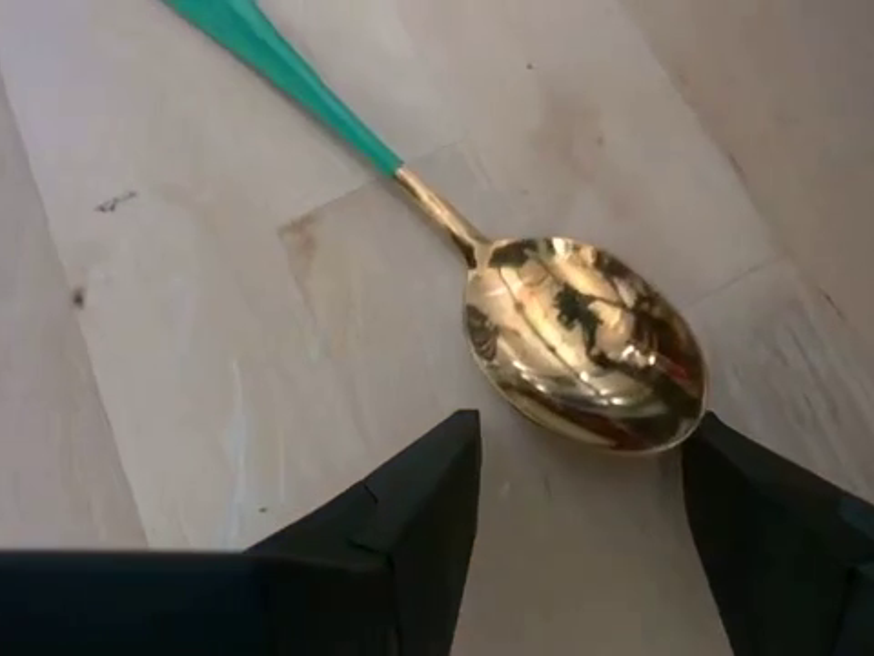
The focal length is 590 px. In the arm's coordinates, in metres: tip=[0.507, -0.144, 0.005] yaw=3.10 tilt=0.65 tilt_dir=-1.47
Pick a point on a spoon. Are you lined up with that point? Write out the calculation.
Spoon: pixel (583, 370)
Spot straight below the gripper: (584, 431)
Error right in the image ≈ 0.001 m
Error up in the image ≈ 0.007 m
Image right, in the arm's axes = (cos(yaw), sin(yaw)) = (cos(3.10), sin(3.10)) = (-0.999, 0.042)
Image up, in the arm's axes = (-sin(yaw), cos(yaw)) = (-0.042, -0.999)
Move = error right * image right + error up * image up = 0.001 * (-0.999, 0.042) + 0.007 * (-0.042, -0.999) = (-0.001, -0.007) m
New position = tip + move = (0.507, -0.144) + (-0.001, -0.007) = (0.506, -0.151) m
Distance to move = sqrt((-0.001)^2 + (-0.007)^2) = 0.007 m
Lined up (within 0.02 m)? 0.007 < 0.02, so yes
